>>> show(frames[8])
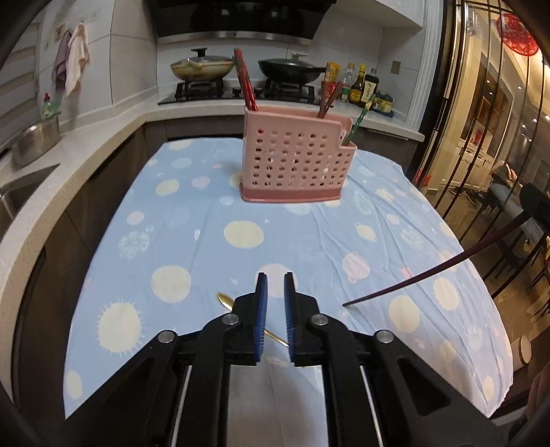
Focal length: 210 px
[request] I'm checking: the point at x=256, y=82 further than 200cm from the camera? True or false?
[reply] False
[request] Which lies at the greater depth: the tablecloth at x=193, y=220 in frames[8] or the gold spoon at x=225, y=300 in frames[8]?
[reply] The tablecloth
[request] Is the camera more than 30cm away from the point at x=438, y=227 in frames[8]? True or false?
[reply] True
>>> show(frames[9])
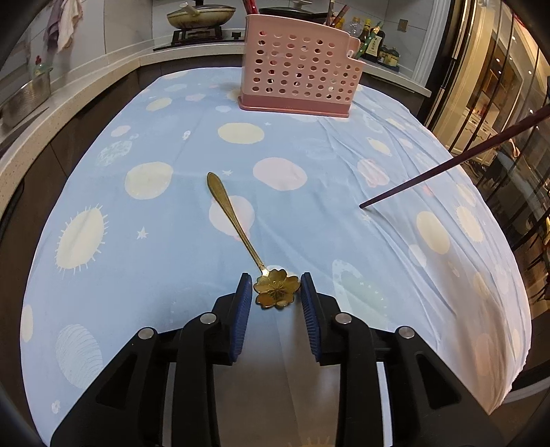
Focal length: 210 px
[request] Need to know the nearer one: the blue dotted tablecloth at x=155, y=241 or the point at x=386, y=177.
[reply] The blue dotted tablecloth at x=155, y=241
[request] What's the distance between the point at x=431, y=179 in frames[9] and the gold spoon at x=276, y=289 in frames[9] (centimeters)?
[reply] 27.7cm
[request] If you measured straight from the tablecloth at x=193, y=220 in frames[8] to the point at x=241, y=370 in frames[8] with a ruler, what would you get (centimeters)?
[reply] 21.2cm
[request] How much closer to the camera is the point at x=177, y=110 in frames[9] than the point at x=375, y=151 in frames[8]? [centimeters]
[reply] 65.7cm
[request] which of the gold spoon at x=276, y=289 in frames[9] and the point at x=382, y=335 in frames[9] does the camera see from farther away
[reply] The gold spoon at x=276, y=289 in frames[9]
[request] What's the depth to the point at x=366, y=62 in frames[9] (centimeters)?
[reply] 72.5cm
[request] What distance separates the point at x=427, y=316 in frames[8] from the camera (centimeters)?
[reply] 21.2cm
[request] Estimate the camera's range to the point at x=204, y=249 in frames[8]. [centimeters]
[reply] 25.7cm
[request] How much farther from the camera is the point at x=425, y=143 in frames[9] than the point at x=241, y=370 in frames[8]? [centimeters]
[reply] 16.7cm
